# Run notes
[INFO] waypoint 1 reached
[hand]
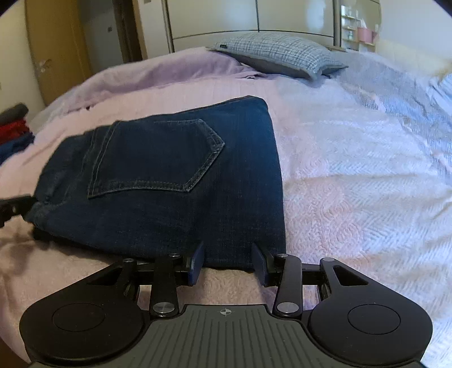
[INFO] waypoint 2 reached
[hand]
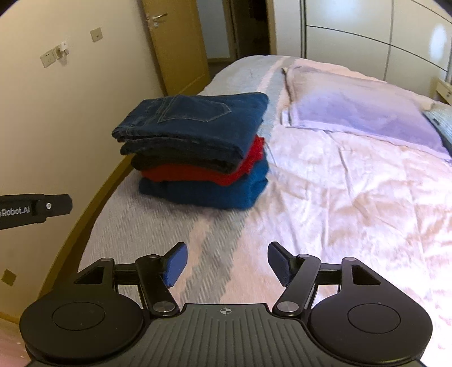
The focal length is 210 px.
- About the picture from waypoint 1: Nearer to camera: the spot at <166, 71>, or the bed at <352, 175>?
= bed at <352, 175>
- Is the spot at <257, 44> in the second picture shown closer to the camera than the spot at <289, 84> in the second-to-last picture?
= No.
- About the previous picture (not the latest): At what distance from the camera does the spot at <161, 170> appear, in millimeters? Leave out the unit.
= 174
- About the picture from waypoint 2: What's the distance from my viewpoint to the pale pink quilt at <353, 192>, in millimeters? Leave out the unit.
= 485
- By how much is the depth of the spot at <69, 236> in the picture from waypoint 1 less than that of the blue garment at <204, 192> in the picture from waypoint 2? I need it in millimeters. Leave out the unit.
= 328
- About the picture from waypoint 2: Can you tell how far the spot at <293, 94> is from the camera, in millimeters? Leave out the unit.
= 709
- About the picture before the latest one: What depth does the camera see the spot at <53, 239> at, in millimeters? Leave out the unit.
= 144
